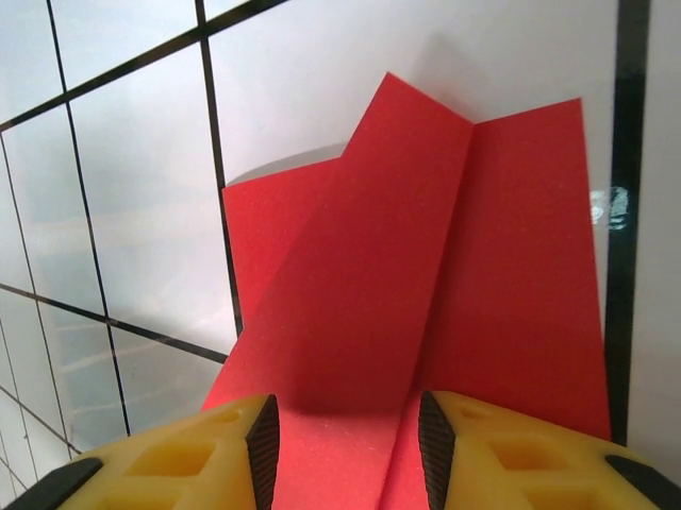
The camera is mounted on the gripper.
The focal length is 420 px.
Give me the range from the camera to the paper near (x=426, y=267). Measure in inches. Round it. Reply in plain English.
The paper near (x=426, y=267) has a depth from the camera of 3 inches.
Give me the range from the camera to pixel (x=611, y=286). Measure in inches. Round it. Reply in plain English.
Pixel (x=611, y=286) has a depth from the camera of 3 inches.
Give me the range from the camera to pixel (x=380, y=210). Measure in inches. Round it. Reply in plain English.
Pixel (x=380, y=210) has a depth from the camera of 3 inches.
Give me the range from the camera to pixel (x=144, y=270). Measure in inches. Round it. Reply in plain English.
Pixel (x=144, y=270) has a depth from the camera of 6 inches.
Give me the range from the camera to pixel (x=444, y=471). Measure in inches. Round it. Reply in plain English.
Pixel (x=444, y=471) has a depth from the camera of 3 inches.
